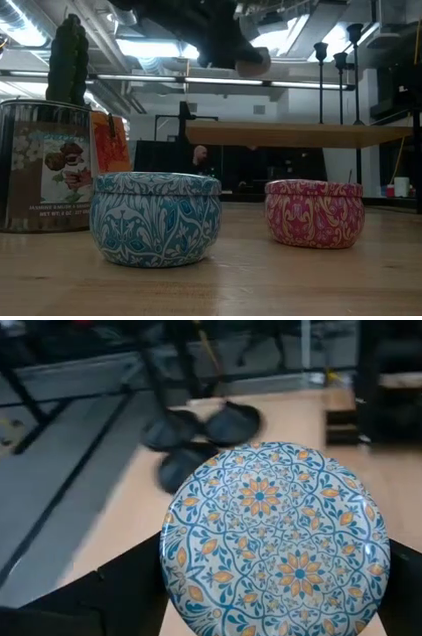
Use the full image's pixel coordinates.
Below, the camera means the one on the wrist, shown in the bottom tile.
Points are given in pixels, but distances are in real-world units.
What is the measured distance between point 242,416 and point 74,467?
7.075 feet

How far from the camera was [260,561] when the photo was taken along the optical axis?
0.265 feet

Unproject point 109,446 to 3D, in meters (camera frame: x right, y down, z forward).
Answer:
(-0.709, -0.221, 2.364)

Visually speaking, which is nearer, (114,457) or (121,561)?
(121,561)

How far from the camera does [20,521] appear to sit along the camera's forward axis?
2001 mm

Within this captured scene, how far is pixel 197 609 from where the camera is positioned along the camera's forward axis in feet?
0.259

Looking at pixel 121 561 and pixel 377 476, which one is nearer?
pixel 121 561

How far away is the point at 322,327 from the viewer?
2.579 meters

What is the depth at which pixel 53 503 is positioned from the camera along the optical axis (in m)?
2.044

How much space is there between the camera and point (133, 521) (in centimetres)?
28.3

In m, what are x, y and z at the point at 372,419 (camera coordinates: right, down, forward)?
(0.247, -0.090, 0.482)

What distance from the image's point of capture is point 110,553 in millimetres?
263

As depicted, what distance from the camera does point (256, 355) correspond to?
275.6 centimetres

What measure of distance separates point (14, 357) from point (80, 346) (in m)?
0.521

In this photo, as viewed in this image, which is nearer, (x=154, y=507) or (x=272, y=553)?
(x=272, y=553)

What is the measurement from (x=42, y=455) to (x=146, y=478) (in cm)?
247.2

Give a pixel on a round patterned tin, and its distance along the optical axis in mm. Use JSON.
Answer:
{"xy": [277, 546], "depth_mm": 82}

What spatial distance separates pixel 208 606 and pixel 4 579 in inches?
77.91
